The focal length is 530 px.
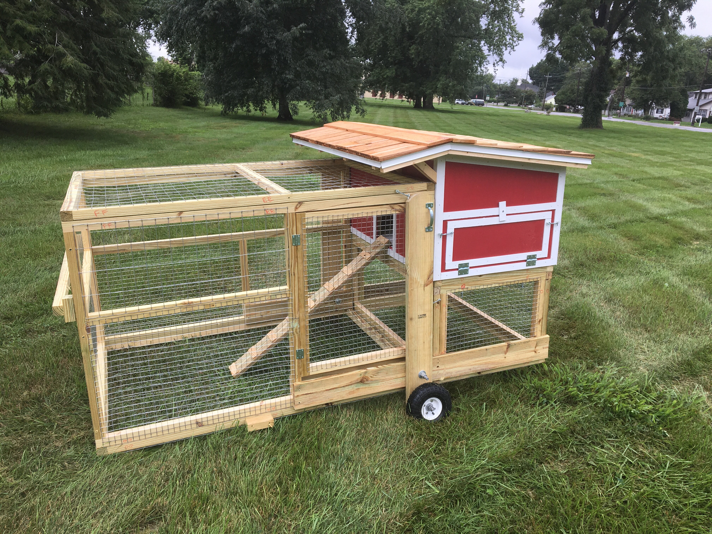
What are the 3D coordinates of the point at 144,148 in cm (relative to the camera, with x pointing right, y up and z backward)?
(-535, 300, -1336)

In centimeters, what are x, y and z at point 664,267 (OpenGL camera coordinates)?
(411, -1, -703)

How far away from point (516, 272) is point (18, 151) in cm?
1203

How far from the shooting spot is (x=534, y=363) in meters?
4.39

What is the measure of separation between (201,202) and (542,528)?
2692mm

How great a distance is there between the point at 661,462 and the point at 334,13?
2201cm

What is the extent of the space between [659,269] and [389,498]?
5539 mm

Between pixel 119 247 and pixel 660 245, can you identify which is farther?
pixel 660 245

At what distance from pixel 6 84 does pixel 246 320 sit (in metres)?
12.1

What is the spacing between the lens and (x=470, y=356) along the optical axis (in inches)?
160

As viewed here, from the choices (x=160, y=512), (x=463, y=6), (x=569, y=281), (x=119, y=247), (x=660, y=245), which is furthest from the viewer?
(x=463, y=6)

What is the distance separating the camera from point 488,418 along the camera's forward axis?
3.83 metres

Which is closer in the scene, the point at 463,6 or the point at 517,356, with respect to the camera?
the point at 517,356

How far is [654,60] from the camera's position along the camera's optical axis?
87.9ft

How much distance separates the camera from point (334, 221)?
15.8 ft

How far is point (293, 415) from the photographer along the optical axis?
377 centimetres

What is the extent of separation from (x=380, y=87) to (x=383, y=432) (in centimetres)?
4171

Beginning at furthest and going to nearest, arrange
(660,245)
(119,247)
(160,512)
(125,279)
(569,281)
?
(660,245), (569,281), (125,279), (119,247), (160,512)

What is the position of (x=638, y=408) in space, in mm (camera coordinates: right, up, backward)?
(2092, -1049, -3896)

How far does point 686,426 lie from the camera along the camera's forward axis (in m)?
3.75

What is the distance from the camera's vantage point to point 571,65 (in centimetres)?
2612

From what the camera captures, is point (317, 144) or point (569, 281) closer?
point (317, 144)

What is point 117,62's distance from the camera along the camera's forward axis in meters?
14.3
